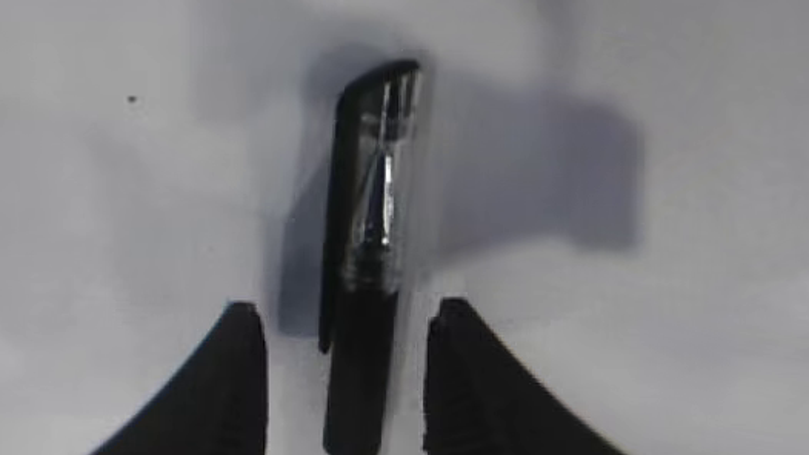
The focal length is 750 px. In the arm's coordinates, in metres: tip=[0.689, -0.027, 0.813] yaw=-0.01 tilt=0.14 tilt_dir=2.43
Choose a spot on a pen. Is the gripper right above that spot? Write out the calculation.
Pen: pixel (369, 240)
Going straight down, the gripper lands at: (342, 310)
Error right in the picture ≈ 0.004 m
Error up in the picture ≈ 0.012 m
Picture right, in the arm's axes = (cos(yaw), sin(yaw)) = (cos(-0.01), sin(-0.01)) = (1.000, -0.010)
Picture up, in the arm's axes = (-sin(yaw), cos(yaw)) = (0.010, 1.000)
Move = error right × picture right + error up × picture up = 0.004 × (1.000, -0.010) + 0.012 × (0.010, 1.000) = (0.004, 0.012) m
Target = tip + move = (0.689, -0.027) + (0.004, 0.012) = (0.693, -0.015) m
Length of the move = √(0.004² + 0.012²) = 0.013 m
Lined up (within 0.02 m)? 0.013 < 0.02, so yes
